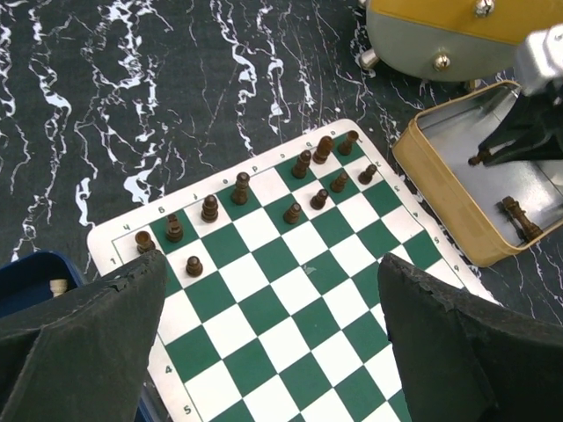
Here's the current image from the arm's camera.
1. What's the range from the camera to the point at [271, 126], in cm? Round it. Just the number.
45
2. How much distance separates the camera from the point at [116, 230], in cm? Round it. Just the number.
36
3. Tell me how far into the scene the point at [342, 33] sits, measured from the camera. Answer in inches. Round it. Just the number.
21
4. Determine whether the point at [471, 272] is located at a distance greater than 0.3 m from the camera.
yep
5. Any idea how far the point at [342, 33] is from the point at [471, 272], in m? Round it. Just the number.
0.37
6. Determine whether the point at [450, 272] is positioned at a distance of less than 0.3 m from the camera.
nope
